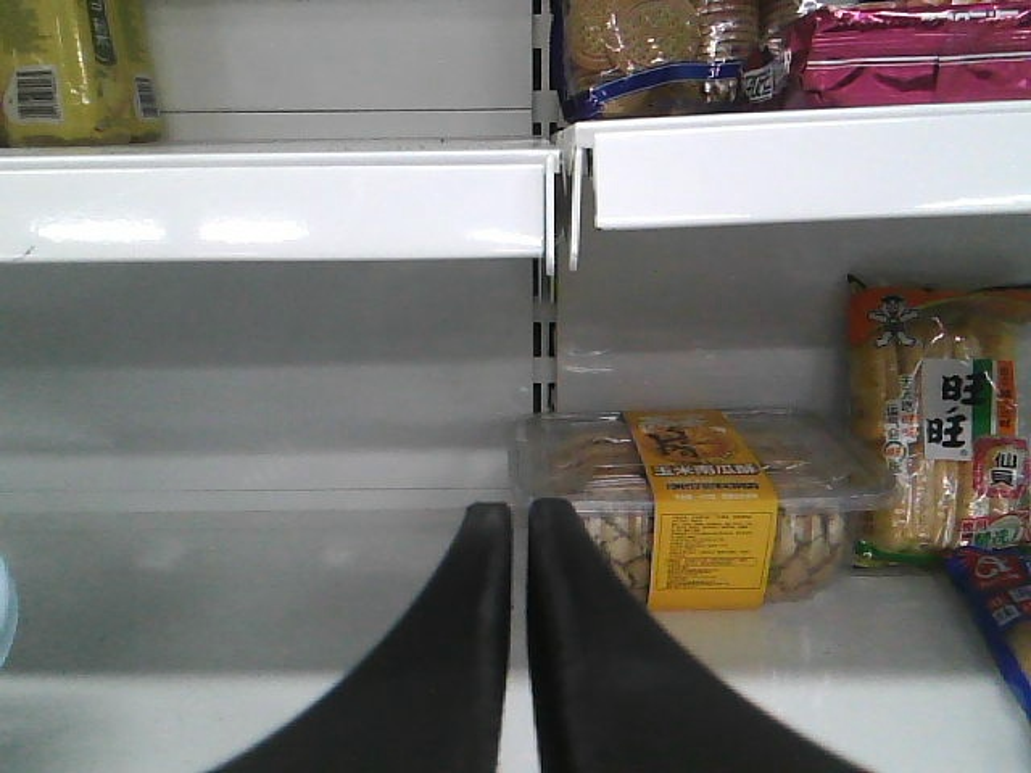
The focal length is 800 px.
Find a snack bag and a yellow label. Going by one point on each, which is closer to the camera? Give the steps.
Snack bag: pixel (936, 355), depth ≈ 55.9 cm
Yellow label: pixel (714, 491), depth ≈ 47.9 cm
Depths: 47.9 < 55.9
Closer: yellow label
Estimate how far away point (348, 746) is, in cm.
6.0
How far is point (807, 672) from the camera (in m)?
0.46
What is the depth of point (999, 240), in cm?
58.6
